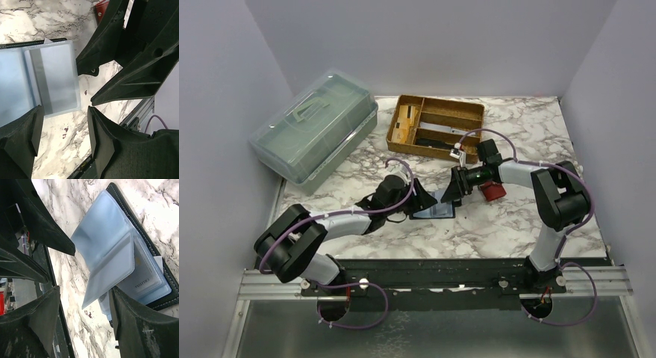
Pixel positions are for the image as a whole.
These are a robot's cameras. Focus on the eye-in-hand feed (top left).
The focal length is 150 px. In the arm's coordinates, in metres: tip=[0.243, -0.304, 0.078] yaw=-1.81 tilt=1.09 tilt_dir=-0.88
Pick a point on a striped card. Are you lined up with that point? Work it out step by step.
Striped card: pixel (53, 80)
Going straight down, the gripper lands at: (34, 103)
Error right in the image ≈ 0.018 m
Error up in the image ≈ 0.030 m
Image right, in the arm's axes = (cos(yaw), sin(yaw)) = (cos(-1.81), sin(-1.81)) = (-0.237, -0.972)
Image up, in the arm's axes = (-sin(yaw), cos(yaw)) = (0.972, -0.237)
Move = error right × image right + error up × image up = 0.018 × (-0.237, -0.972) + 0.030 × (0.972, -0.237) = (0.025, -0.025) m
New position = tip + move = (0.243, -0.304) + (0.025, -0.025) = (0.268, -0.329) m
Distance to move = √(0.025² + (-0.025)²) = 0.035 m
Lined up (within 0.02 m)? 0.035 ≥ 0.02, so no
